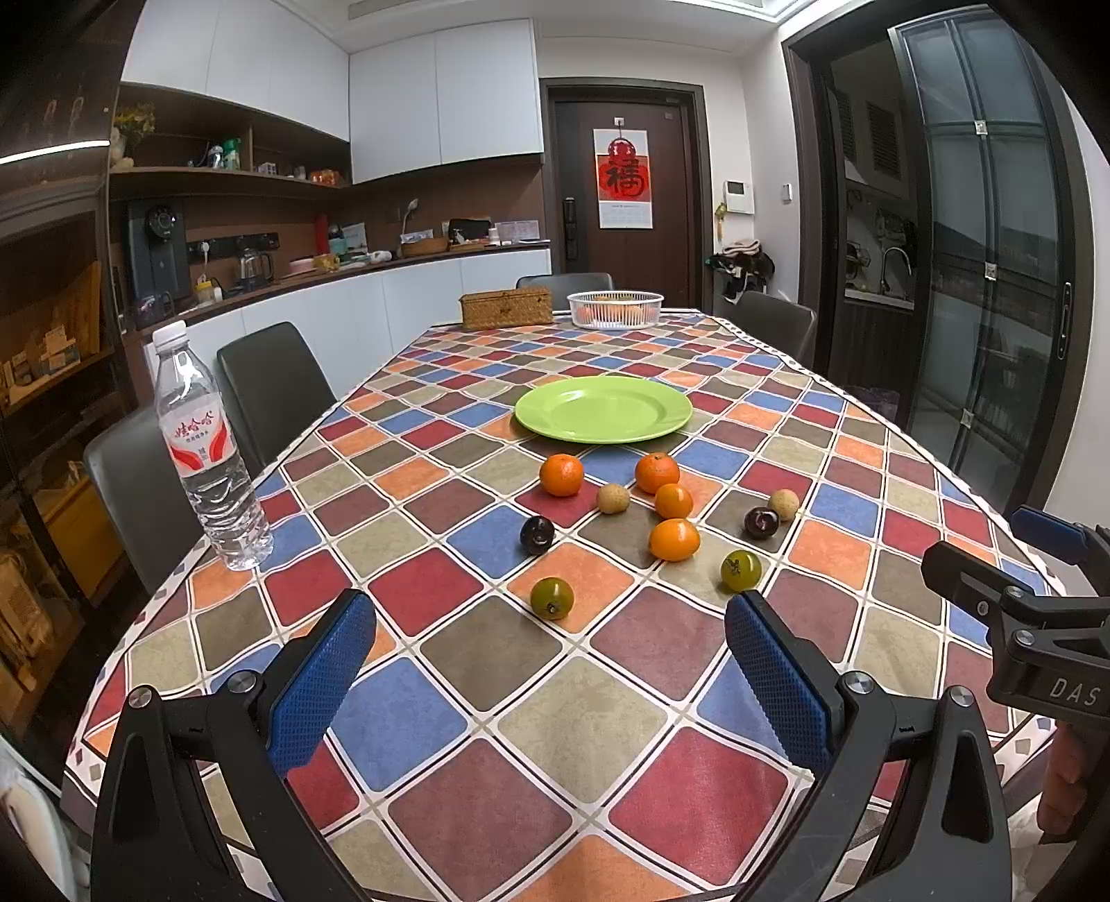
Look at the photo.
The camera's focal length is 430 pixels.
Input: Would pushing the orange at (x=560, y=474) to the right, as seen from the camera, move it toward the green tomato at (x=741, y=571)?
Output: Yes
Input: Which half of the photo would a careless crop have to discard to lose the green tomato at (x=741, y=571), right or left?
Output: Right
